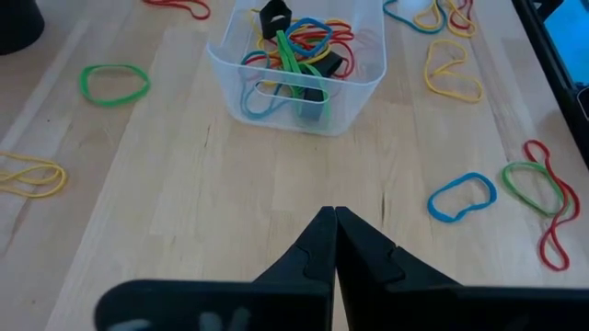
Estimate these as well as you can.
- closest between the spot at (25, 46) and the spot at (209, 222): spot at (209, 222)
- the spot at (155, 169) depth estimate (cm): 26
- the spot at (189, 228) range from camera (cm): 24
- depth of the spot at (153, 87) (cm): 30
